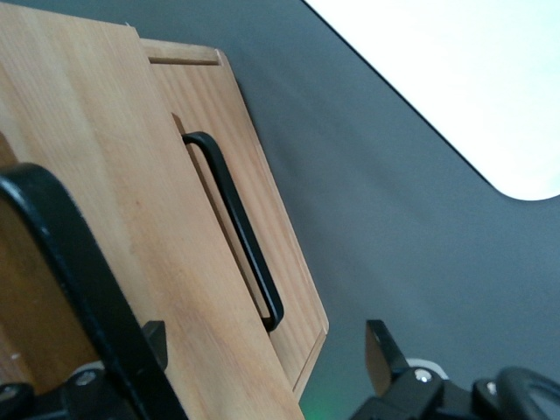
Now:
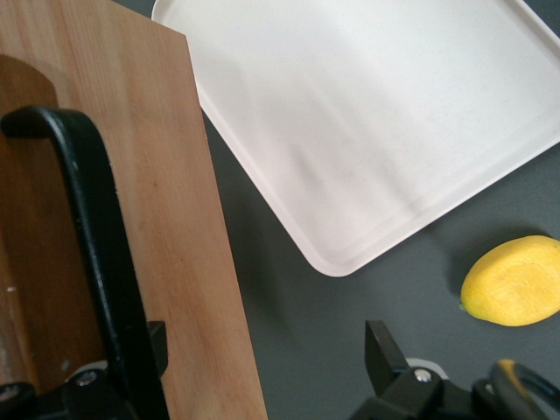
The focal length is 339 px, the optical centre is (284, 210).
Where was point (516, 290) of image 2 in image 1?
out of view
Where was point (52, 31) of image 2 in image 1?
out of view
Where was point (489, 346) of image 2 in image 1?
out of view
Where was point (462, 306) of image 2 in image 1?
out of view
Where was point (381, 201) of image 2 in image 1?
out of view
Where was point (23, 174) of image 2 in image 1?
out of view
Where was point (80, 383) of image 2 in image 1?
on the gripper
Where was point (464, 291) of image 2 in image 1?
out of view
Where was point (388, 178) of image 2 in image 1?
out of view
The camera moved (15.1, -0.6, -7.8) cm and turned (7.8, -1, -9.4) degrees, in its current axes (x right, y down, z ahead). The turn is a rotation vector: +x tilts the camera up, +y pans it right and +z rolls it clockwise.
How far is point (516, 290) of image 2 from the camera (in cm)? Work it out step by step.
Same point in image 1: out of view, so can't triangulate
Estimated depth ≈ 24.7 cm
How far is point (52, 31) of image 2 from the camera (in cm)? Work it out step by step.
Same point in image 1: out of view, so can't triangulate
Estimated depth ≈ 14.1 cm
